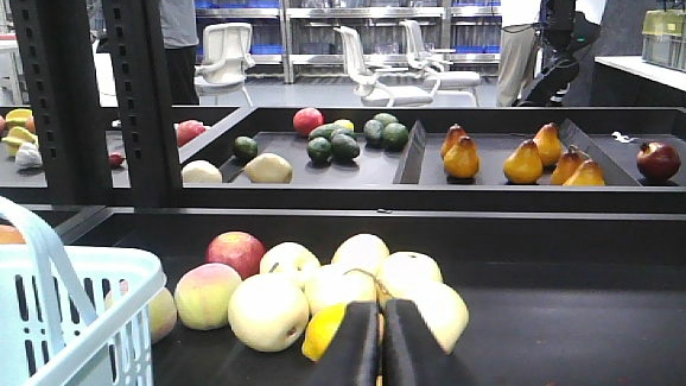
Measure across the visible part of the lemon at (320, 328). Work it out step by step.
Physical span: about 5.8 cm
Endpoints: (306, 357), (334, 304)
Apparent span = sqrt((334 - 306)^2 + (357 - 304)^2) = 60 px
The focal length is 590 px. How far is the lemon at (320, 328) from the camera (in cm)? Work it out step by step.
Distance = focal length * physical span / apparent span = 590 * 5.8 / 60 = 57.0 cm
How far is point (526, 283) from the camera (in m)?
0.794
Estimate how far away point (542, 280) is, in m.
0.801
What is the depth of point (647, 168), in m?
1.175
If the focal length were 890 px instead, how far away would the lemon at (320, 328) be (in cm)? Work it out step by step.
Distance = focal length * physical span / apparent span = 890 * 5.8 / 60 = 86.0 cm
